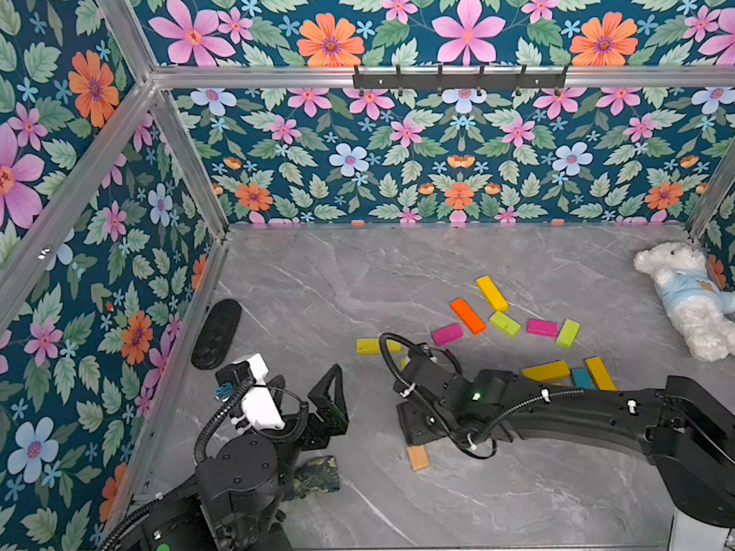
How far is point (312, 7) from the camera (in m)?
0.857
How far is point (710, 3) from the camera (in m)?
0.864
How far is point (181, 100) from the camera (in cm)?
100.0
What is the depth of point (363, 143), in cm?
109.3
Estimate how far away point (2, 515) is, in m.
0.661
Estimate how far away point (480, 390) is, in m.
0.621
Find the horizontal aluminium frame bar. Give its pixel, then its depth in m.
(158, 77), 0.947 m
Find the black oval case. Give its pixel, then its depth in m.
(218, 330), 1.008 m
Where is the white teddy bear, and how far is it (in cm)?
(685, 284), 99.2 cm
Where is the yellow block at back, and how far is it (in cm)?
(490, 290), 109.3 cm
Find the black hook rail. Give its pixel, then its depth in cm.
(523, 80), 93.3 cm
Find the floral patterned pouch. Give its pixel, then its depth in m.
(325, 475), 0.834 m
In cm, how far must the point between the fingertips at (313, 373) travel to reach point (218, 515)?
22.5
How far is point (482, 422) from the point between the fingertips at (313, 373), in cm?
24.0
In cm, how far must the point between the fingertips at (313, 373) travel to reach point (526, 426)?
29.4
